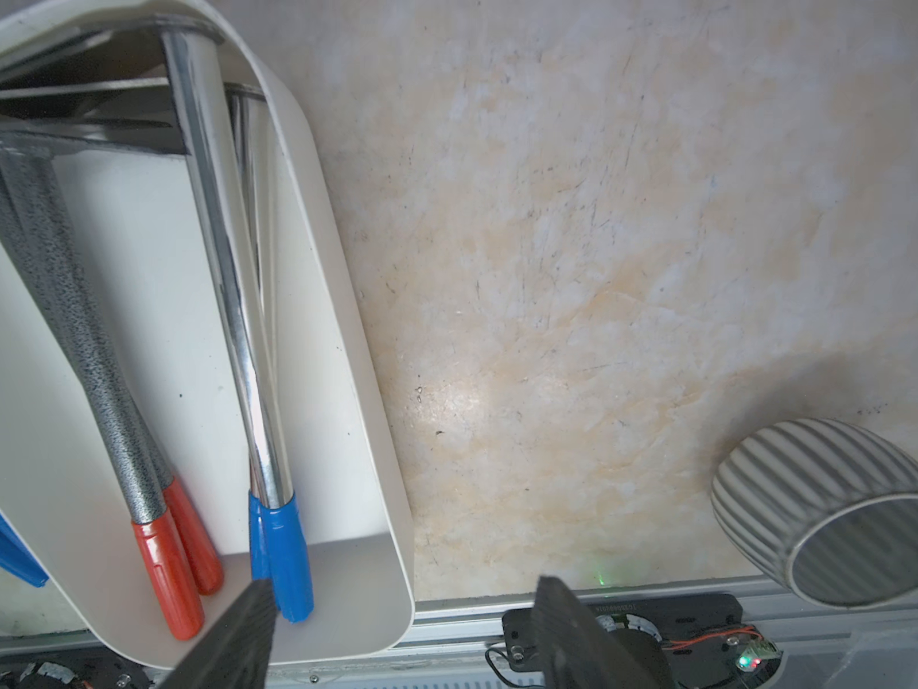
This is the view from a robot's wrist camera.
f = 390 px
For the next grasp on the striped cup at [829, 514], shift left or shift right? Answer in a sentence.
I'd say right.
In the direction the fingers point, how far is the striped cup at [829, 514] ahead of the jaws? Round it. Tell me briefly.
9 cm in the pointing direction.
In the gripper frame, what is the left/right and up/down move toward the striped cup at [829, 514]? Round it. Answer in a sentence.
You'd move 22 cm right and 7 cm down.
